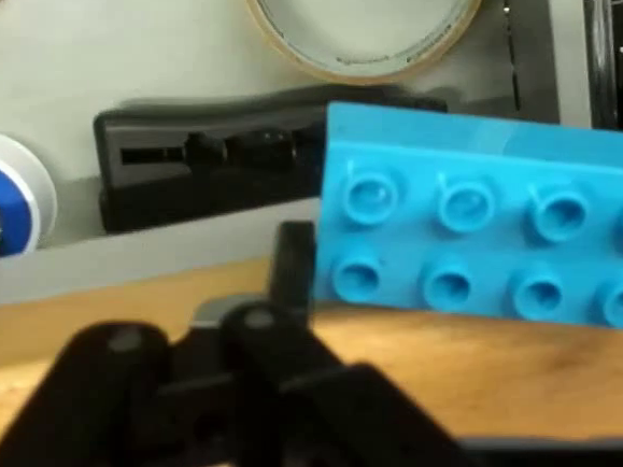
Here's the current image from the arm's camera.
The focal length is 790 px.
checking depth order, pixel (376, 433) or the blue-white roll at (36, 182) nearer the camera? Between the blue-white roll at (36, 182) and pixel (376, 433), the nearer to the camera turns out to be pixel (376, 433).
Quick one: pixel (291, 109) or pixel (435, 155), which is farther out from the camera? Between pixel (435, 155) and pixel (291, 109), the greater distance from the camera belongs to pixel (291, 109).
Measured from the camera, is pixel (122, 212) farther than pixel (565, 210)? (Y/N) Y
Calculate the distance from pixel (376, 433) to pixel (196, 24). As the crow flies, pixel (376, 433) to pixel (196, 24) is 25.7 centimetres.
is pixel (607, 152) further away than 18 centimetres from cam
(Y/N) N
What distance is pixel (196, 24) from the camera at? Pixel (196, 24) sits 31.6 centimetres from the camera.
